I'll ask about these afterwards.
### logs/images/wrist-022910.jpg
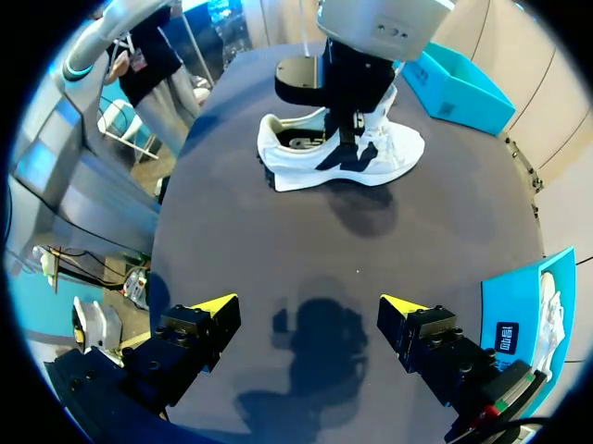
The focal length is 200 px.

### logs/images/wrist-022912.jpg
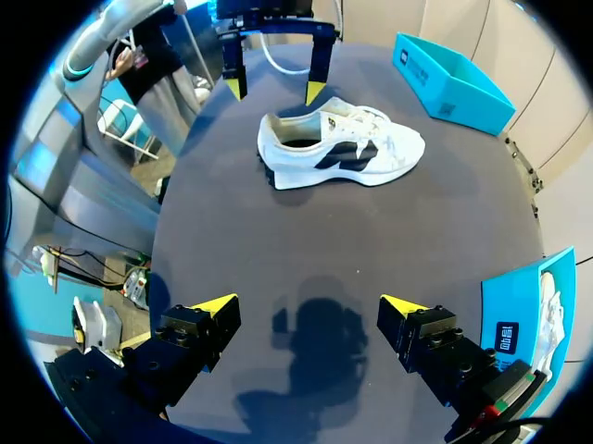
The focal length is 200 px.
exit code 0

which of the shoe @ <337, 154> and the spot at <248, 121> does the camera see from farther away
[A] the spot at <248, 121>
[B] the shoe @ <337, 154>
A
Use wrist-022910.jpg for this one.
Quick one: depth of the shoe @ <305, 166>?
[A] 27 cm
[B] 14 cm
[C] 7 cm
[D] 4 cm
A
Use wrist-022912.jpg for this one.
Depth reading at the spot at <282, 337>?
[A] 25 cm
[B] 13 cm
A
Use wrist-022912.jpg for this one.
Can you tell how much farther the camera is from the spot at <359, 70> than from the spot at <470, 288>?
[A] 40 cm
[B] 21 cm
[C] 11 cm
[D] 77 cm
B
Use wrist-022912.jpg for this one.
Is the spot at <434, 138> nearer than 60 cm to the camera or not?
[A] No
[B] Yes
B
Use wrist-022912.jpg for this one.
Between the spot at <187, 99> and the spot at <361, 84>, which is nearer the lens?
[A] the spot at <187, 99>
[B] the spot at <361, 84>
B
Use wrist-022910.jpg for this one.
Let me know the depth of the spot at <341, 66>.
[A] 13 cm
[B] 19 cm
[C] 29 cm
A
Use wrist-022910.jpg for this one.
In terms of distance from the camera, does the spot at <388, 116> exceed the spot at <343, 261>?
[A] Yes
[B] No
A
